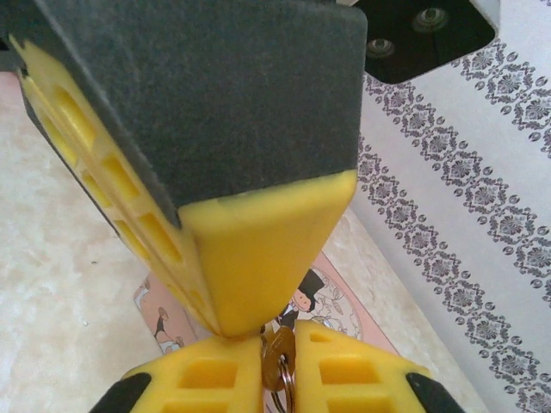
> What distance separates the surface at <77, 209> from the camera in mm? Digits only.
336
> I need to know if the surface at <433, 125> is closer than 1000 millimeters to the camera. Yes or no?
Yes
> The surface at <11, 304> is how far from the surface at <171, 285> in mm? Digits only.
263
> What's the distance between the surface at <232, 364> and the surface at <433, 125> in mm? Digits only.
641
